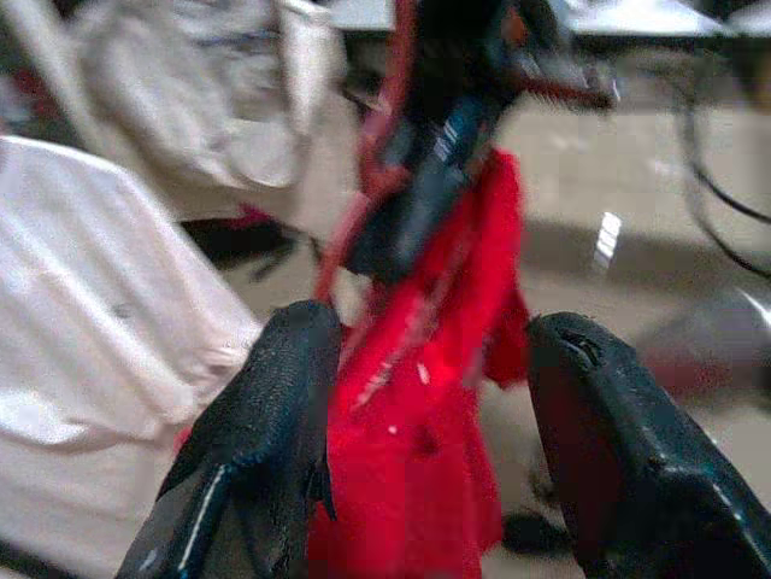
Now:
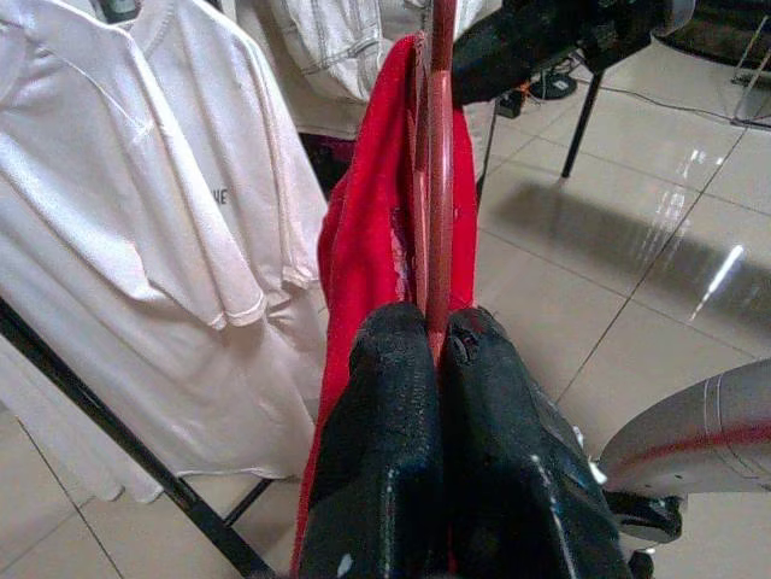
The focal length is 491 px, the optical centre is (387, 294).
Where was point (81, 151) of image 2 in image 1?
out of view
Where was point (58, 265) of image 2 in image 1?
out of view
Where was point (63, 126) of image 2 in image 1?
out of view
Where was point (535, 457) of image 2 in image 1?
on the gripper
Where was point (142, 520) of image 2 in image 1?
out of view
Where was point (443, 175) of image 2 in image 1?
moved
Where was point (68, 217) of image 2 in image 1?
out of view
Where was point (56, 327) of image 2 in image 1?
out of view
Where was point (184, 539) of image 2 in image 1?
out of view
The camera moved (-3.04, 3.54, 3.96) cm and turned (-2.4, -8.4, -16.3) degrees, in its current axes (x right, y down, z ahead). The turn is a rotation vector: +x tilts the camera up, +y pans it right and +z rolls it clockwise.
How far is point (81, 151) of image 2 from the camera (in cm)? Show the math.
Match in image 1: out of view, so can't triangulate
Depth ≈ 40.0 cm
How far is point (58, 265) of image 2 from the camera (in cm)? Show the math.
Match in image 1: out of view, so can't triangulate
Depth ≈ 47.2 cm
